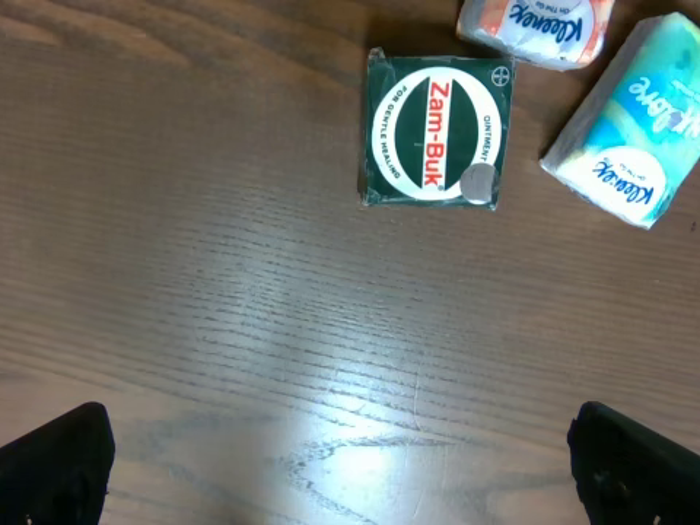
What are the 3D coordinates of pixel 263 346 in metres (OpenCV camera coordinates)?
(-0.047, 0.046, 0.257)

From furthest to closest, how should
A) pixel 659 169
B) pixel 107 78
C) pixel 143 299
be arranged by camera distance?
pixel 143 299 > pixel 107 78 > pixel 659 169

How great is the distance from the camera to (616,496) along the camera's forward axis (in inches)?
3.04

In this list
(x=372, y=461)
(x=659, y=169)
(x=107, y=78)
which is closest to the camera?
(x=659, y=169)

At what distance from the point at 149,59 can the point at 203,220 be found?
0.08 metres

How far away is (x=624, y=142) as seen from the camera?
0.642 ft

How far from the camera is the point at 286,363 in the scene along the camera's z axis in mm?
260

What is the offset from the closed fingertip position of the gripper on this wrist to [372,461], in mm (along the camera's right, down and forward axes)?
(17, 83, 182)

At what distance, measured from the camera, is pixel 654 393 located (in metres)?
0.26

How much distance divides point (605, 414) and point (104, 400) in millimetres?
266

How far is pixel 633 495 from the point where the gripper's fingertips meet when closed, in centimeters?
5.2

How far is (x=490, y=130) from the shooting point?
7.97 inches

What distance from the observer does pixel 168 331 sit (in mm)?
255

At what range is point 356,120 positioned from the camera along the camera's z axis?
0.22 metres

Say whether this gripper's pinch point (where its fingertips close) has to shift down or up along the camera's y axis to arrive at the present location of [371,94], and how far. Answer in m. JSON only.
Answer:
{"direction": "up", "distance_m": 0.105}

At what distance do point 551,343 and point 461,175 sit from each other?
0.11 metres

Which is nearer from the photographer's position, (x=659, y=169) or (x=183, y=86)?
(x=659, y=169)

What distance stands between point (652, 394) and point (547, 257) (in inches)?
4.06

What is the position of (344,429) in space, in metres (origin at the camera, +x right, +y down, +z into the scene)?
(-0.003, 0.096, 0.271)

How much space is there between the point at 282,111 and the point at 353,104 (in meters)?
0.03

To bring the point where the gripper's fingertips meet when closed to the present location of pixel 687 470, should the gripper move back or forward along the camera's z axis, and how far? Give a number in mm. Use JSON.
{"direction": "back", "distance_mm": 28}

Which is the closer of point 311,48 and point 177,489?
point 311,48

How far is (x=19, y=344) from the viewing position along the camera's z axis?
0.845 ft

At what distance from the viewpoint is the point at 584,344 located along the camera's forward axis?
0.840ft

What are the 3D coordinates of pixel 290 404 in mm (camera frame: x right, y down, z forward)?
(-34, 80, 267)

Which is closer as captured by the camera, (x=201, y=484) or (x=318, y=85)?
(x=318, y=85)

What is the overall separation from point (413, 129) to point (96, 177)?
0.16 meters
